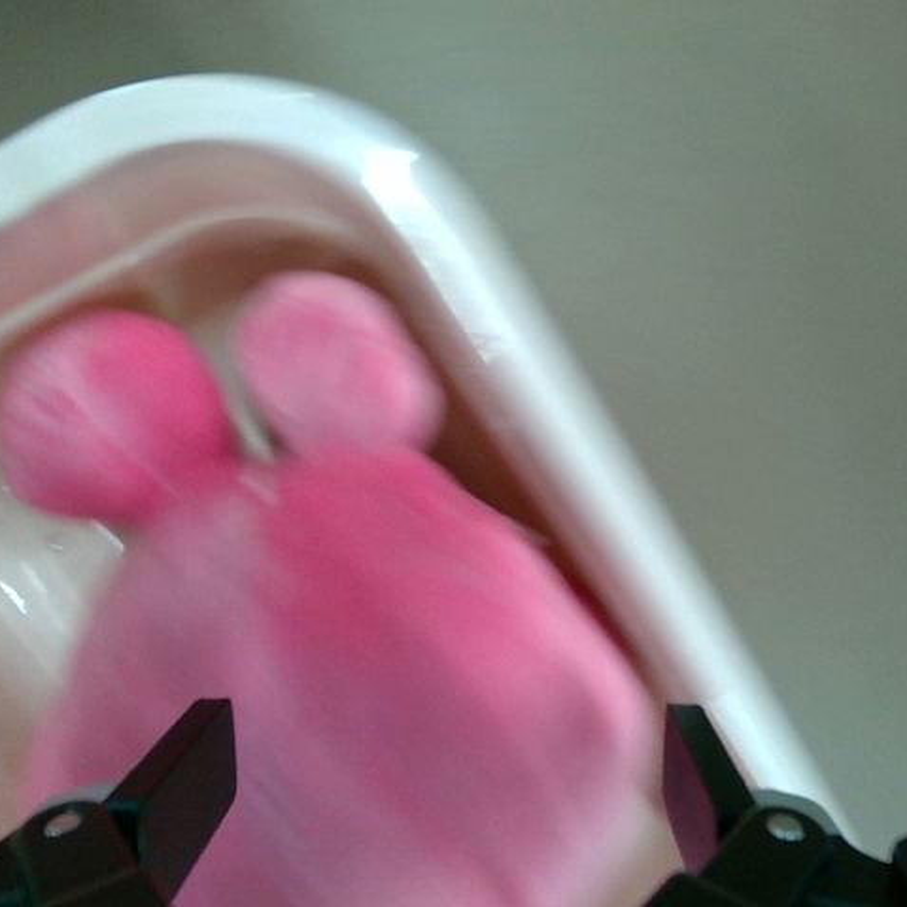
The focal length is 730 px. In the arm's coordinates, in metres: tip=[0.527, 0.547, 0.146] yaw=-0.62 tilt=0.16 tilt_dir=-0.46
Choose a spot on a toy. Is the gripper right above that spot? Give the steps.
Toy: at (444, 728)
Where the gripper would land: (446, 674)
Error right in the picture ≈ -0.001 m
Error up in the picture ≈ -0.014 m
Picture right, in the arm's axes = (cos(yaw), sin(yaw)) = (cos(-0.62), sin(-0.62)) = (0.814, -0.581)
Picture up, in the arm's axes = (-sin(yaw), cos(yaw)) = (0.581, 0.814)
Move = error right × picture right + error up × picture up = -0.001 × (0.814, -0.581) + (-0.014) × (0.581, 0.814) = (-0.009, -0.011) m
Target = tip + move = (0.527, 0.547) + (-0.009, -0.011) = (0.518, 0.536) m
Distance to move = √((-0.009)² + (-0.011)²) = 0.014 m
Lined up (within 0.02 m)? 0.014 < 0.02, so yes
